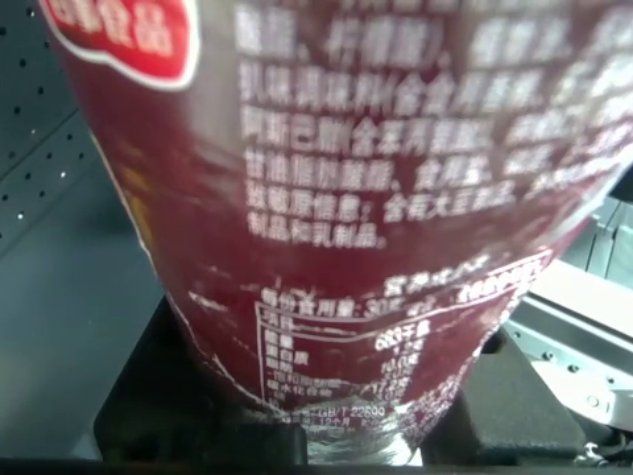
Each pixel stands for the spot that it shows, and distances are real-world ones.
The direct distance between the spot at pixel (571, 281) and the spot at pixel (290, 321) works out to 19.1 inches.
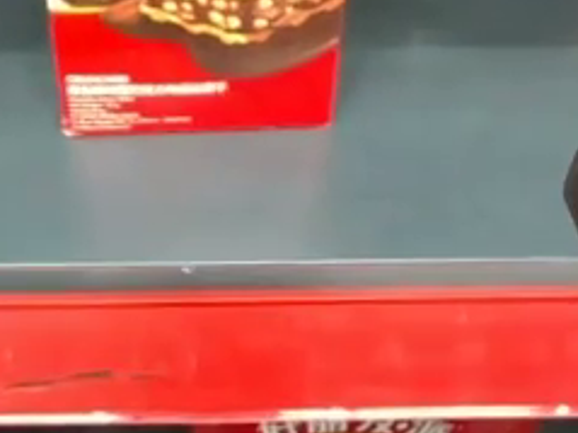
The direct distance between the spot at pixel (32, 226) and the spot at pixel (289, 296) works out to 3.1 inches.
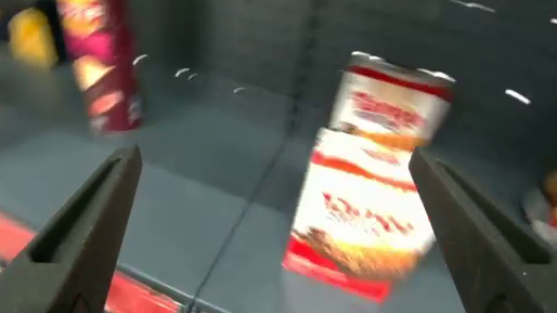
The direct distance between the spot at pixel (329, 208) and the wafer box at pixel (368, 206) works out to 1.1 inches.
